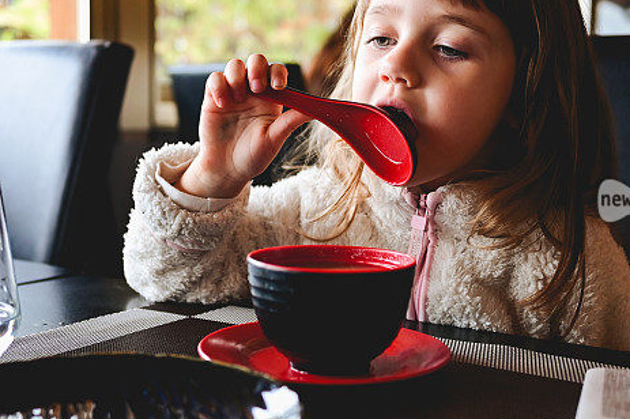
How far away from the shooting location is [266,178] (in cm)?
155

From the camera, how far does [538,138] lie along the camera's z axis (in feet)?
3.50

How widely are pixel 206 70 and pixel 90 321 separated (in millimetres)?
1296

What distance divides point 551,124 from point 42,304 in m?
0.68

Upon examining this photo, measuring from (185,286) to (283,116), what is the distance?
8.9 inches

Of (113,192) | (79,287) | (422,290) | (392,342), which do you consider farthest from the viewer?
(113,192)

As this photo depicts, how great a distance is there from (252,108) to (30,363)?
539 millimetres

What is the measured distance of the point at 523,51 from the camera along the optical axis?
1.04 meters

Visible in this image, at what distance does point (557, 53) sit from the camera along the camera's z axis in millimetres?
1046

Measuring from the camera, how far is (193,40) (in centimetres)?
294

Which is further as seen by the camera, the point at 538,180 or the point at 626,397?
the point at 538,180

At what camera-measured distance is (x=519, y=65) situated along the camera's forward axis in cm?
104

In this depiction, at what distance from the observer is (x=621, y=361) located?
0.63 metres

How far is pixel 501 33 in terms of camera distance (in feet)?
3.31

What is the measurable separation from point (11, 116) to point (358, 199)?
2.18 feet

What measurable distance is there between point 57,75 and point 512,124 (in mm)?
752

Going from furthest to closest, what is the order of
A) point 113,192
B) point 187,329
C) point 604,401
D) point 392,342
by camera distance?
point 113,192 > point 187,329 > point 392,342 > point 604,401

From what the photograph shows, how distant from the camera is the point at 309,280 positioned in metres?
0.51

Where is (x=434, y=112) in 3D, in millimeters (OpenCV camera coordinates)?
(143, -116, 950)

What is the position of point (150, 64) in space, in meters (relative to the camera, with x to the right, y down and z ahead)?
(-0.53, -0.47, 2.63)

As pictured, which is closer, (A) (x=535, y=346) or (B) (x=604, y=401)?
(B) (x=604, y=401)

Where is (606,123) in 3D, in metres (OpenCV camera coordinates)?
(0.41, -0.12, 1.10)

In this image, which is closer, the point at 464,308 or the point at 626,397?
the point at 626,397
